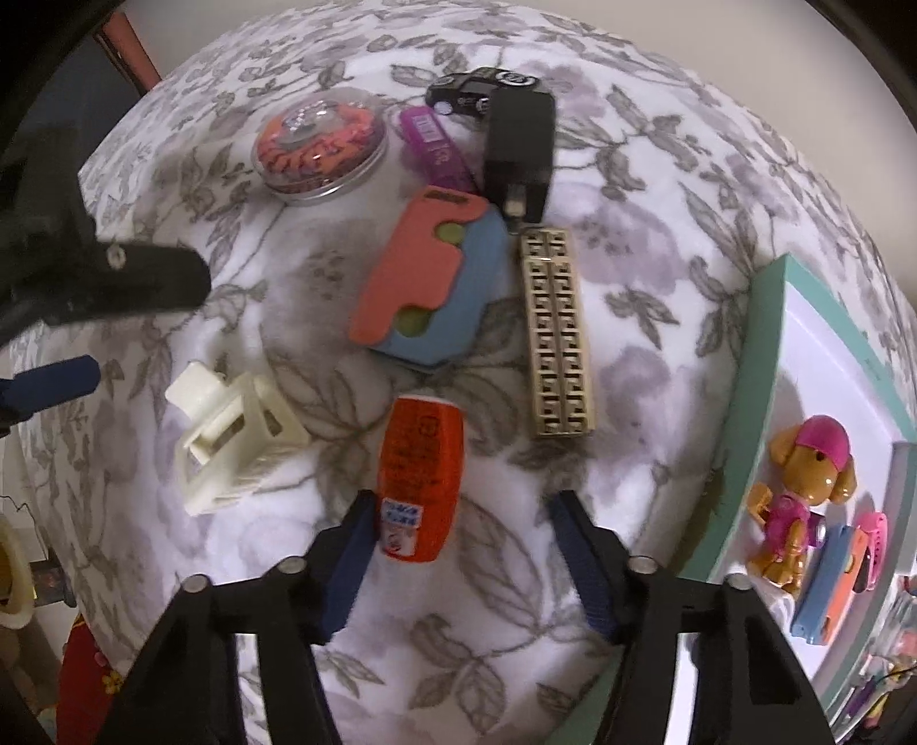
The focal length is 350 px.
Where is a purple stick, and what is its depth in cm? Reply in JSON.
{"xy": [433, 144], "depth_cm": 13.5}
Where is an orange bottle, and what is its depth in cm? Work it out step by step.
Position in the image: (419, 482)
Edge pixels: (377, 475), (460, 486)
Size in pixels = √((460 − 377)² + (486 − 475)²) = 84 px
Actual size ≈ 2.6 cm
Depth = focal length × actual size ÷ size in pixels = 350 × 2.6 ÷ 84 = 10.8 cm
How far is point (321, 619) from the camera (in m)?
0.060
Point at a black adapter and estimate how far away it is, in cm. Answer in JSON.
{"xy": [519, 149], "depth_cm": 10.2}
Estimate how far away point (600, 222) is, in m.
0.138
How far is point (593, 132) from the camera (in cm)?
14.7
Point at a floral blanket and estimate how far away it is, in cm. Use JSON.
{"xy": [659, 275], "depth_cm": 13.4}
